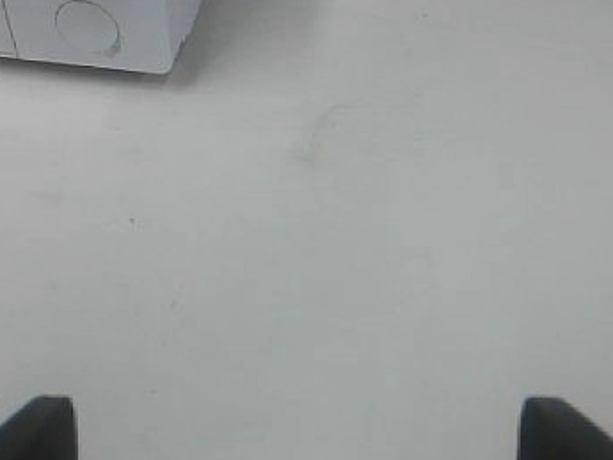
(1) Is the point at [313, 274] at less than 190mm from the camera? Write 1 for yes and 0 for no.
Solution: 0
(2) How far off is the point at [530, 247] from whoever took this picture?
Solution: 466mm
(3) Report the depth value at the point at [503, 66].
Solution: 564mm
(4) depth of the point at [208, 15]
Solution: 589mm
